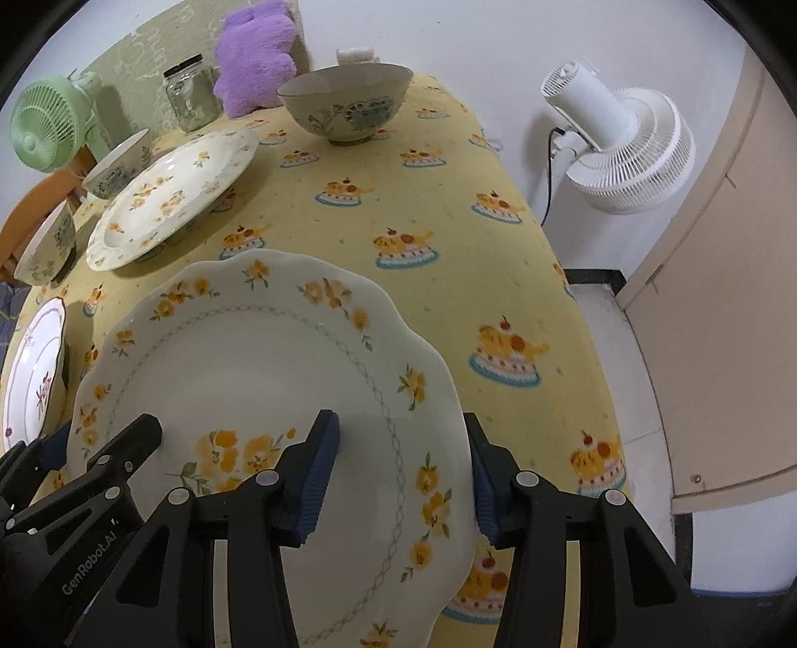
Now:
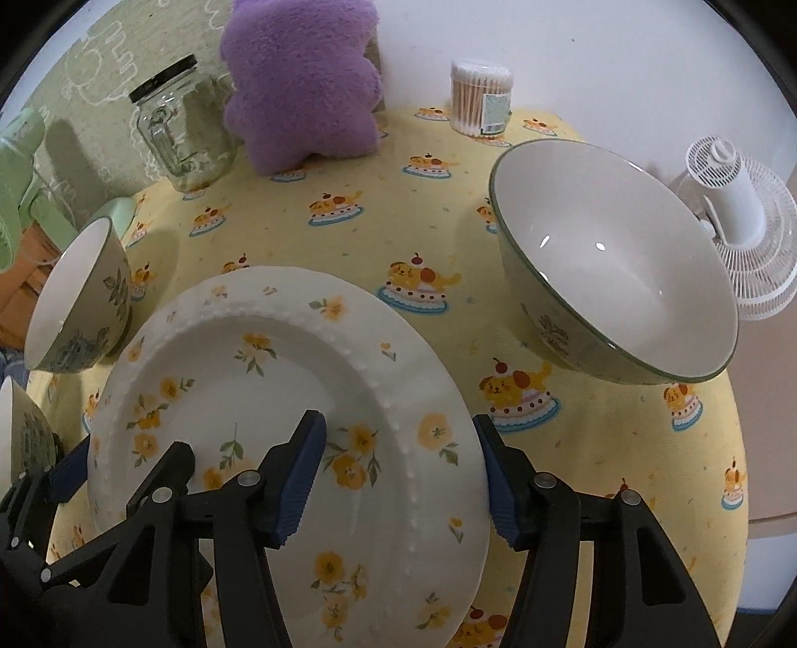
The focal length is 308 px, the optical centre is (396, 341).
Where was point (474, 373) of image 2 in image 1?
[284, 155]
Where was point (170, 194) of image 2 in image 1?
[178, 134]
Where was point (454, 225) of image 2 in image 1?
hidden
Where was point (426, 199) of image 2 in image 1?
hidden
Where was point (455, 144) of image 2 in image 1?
hidden
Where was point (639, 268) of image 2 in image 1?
hidden
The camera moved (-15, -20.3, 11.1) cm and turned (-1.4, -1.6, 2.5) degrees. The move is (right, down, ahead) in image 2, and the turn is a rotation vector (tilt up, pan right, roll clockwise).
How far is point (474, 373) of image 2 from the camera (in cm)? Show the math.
Same point in image 1: (284, 155)
Lens distortion: too large to triangulate
Depth by eye ≈ 13.9 cm
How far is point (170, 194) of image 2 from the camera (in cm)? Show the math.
Same point in image 1: (178, 134)
Lens distortion: too large to triangulate
Depth by eye ≈ 24.6 cm
